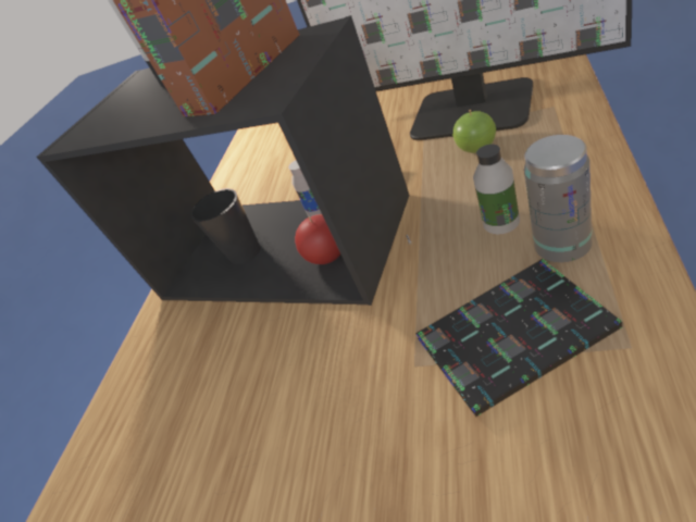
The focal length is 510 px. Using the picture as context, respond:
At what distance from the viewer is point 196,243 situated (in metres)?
0.948

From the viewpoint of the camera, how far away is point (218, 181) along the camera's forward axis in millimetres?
1135

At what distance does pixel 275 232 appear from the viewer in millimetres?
897

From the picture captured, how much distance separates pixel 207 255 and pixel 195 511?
463mm

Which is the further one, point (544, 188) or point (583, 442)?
point (544, 188)

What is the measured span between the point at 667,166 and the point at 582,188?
1418 millimetres

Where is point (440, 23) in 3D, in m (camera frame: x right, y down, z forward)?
(0.161, -0.410, 0.875)

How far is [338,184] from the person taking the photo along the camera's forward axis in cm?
62.3

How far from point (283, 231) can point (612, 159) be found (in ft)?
1.753

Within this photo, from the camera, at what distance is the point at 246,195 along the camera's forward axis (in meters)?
1.046

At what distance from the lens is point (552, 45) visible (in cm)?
84.6

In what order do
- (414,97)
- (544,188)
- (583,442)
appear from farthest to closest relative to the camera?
(414,97) > (544,188) > (583,442)

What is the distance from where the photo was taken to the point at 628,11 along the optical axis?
778 mm

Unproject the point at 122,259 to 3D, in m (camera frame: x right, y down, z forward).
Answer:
(-1.113, -0.008, 2.501)

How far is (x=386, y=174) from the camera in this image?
765mm

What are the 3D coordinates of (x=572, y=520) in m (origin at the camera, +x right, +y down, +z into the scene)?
(0.196, 0.226, 0.442)

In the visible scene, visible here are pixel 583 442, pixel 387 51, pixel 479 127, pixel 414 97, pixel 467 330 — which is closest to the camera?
pixel 583 442

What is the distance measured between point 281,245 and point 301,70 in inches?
13.62

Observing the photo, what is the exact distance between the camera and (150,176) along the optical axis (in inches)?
33.63

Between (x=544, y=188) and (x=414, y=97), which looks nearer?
(x=544, y=188)

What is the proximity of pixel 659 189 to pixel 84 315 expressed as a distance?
7.610 ft

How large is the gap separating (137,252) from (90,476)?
33.9cm
